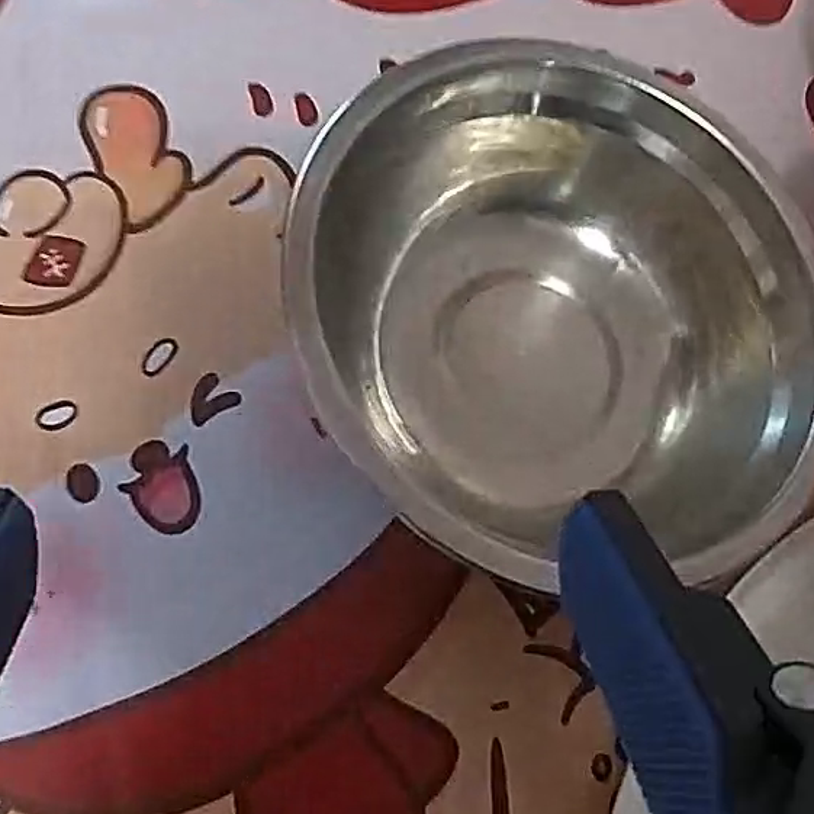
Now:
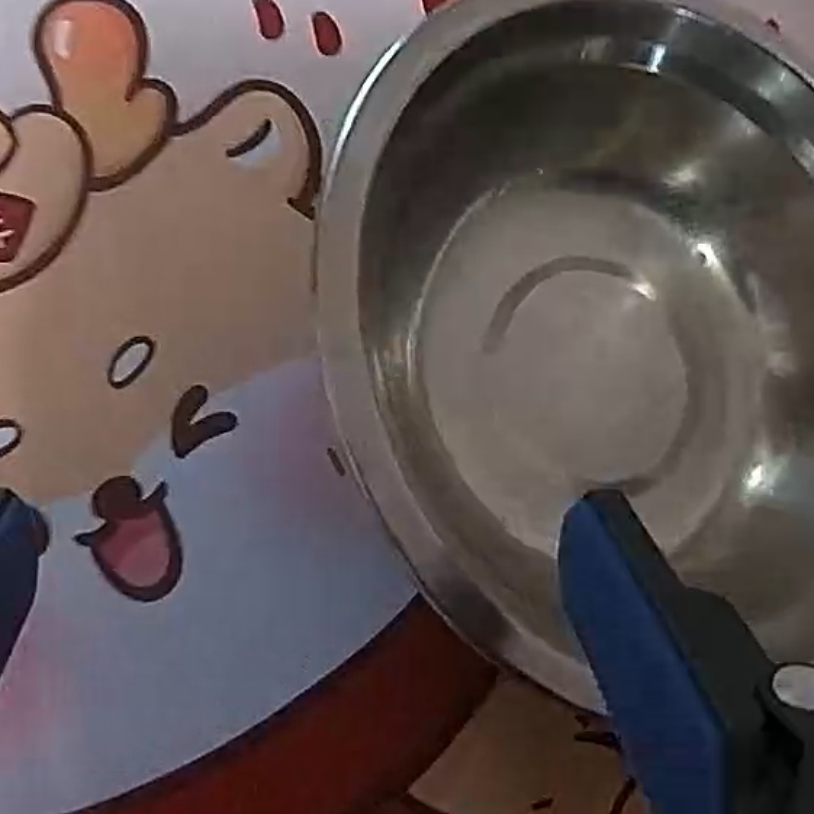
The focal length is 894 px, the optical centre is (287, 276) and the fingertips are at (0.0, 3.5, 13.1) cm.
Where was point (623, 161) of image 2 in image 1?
[543, 193]
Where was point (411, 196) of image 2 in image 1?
[364, 227]
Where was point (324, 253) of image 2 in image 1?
[289, 273]
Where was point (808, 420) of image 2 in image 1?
[709, 385]
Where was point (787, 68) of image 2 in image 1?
[668, 106]
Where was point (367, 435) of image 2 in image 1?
[339, 408]
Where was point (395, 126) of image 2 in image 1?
[336, 174]
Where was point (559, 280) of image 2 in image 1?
[496, 287]
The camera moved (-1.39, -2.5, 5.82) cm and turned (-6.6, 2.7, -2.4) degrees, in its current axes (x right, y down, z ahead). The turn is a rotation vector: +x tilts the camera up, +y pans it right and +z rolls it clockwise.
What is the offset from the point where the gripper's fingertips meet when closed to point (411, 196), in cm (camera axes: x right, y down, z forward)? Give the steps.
Match in image 1: (364, 227)
Lens distortion: small
With the camera's turn undone = (364, 227) rotated by (6.6, -2.7, 2.4) degrees = (327, 125)
Disparity in x = 327 - 411 = -84 px
Pixels from centre = 327 - 287 = 40 px
Depth = (focal length × move right - pixels from centre × move ahead) / disparity = (894 × (-1.39) - 40 × 5.82) / (-84) = (-1242.66 - 232.8) / (-84) = -1475.46 / (-84) = 17.6 cm
Right of the camera = (x - centre x) × depth / focal length = (411 - 287) × 17.6 / 894 = 2.4 cm
Down from the camera = (y - centre y) × depth / focal length = (196 - 276) × 17.6 / 894 = -1.6 cm
From the fingertips = (right, down, depth) - fingertips = (2.4, -1.6, 17.6) - (0.0, 3.5, 13.1) = (2.4, -5.1, 4.5) cm
Between the fingers? no
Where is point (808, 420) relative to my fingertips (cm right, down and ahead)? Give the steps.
Match in image 1: (709, 385)
Lens distortion: too large to triangulate
Depth by eye ≈ 18.6 cm
Right of the camera ≈ 12.5 cm
Down from the camera ≈ 3.4 cm
From the fingertips = (right, down, depth) - fingertips = (12.5, 3.4, 18.6) - (0.0, 3.5, 13.1) = (12.5, -0.1, 5.5) cm
Between the fingers? no
